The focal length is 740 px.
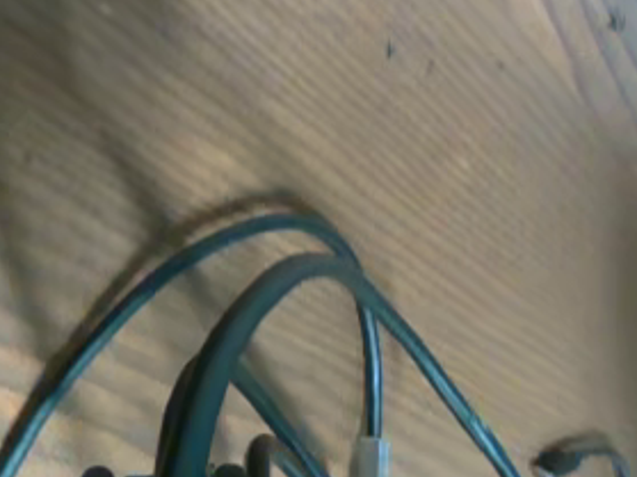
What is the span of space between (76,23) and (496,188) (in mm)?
173

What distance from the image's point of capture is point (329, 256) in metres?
0.208

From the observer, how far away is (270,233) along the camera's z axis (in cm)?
20.2

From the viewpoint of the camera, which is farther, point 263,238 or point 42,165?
point 263,238

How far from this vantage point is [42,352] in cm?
15.7

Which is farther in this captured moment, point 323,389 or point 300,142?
point 323,389

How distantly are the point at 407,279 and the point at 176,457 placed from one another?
170mm

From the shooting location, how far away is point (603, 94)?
32.3 centimetres

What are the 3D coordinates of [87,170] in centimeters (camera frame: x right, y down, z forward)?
(-5.1, -1.5, 15.7)

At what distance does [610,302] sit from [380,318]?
167mm

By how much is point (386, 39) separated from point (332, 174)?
0.042 metres

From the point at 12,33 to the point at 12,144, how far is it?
0.022 m

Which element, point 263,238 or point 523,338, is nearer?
point 263,238

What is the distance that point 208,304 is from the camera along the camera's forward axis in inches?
7.50

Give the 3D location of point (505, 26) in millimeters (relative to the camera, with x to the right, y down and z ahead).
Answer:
(60, -71, 265)

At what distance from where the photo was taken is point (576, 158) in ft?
1.041

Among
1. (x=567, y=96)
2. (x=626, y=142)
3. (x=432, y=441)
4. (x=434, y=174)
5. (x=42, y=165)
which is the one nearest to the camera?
(x=42, y=165)

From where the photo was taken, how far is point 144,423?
182mm

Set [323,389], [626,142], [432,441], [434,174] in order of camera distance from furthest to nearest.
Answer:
1. [626,142]
2. [432,441]
3. [434,174]
4. [323,389]

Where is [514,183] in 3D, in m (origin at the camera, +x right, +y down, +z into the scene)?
(0.068, -0.020, 0.287)

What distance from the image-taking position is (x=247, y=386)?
0.668 feet

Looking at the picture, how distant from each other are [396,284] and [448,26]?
0.082 meters

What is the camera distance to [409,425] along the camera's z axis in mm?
268
